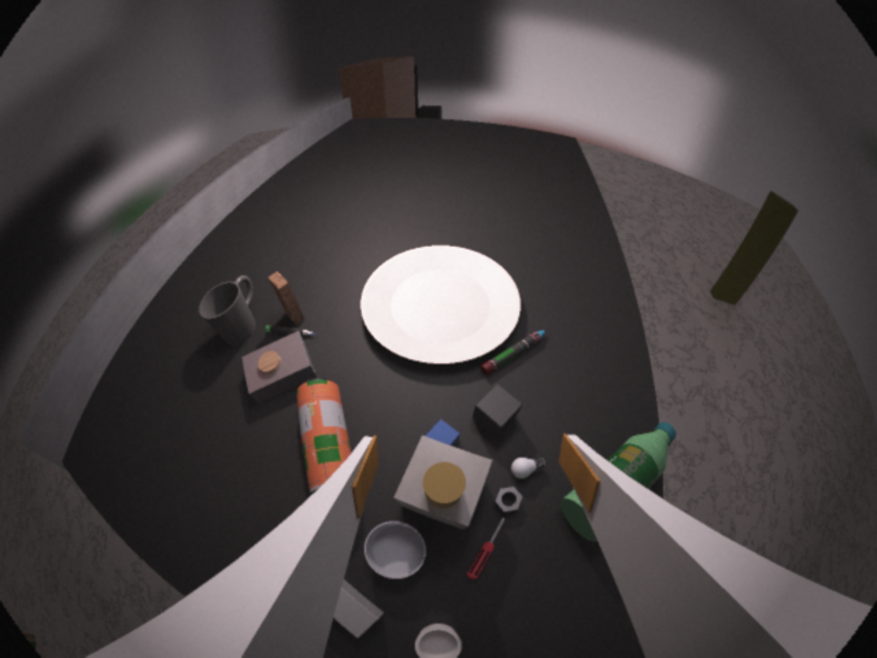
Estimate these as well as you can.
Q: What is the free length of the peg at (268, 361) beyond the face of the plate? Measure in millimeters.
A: 7
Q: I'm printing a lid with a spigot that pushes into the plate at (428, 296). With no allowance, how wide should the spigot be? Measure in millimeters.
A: 235
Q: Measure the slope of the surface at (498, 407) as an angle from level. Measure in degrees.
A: 0
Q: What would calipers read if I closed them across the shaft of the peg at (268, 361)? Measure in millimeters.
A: 32
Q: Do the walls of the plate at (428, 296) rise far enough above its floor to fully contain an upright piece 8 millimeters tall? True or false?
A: True
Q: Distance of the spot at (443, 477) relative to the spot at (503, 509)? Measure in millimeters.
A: 118
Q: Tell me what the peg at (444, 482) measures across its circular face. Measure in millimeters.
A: 34
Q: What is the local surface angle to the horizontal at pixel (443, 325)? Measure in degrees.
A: 0
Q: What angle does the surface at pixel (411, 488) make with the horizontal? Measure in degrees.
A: 0
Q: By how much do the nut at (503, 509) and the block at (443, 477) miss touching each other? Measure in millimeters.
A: 21
